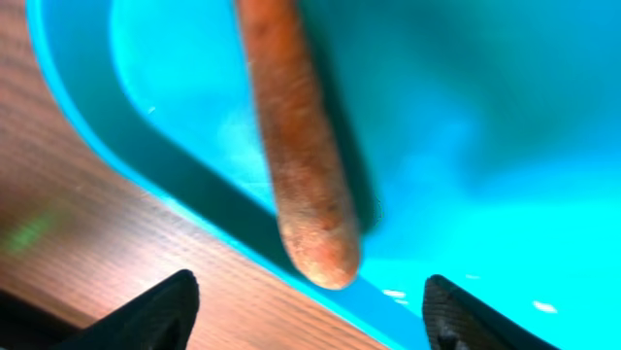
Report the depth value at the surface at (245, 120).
approximately 11.5 cm

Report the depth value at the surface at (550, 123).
approximately 10.1 cm

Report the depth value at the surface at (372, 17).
approximately 9.2 cm

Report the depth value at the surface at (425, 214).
approximately 12.6 cm

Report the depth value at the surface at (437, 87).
approximately 10.0 cm

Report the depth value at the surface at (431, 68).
approximately 9.7 cm

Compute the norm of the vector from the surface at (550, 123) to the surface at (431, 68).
approximately 4.4 cm

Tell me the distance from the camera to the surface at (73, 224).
approximately 16.2 cm

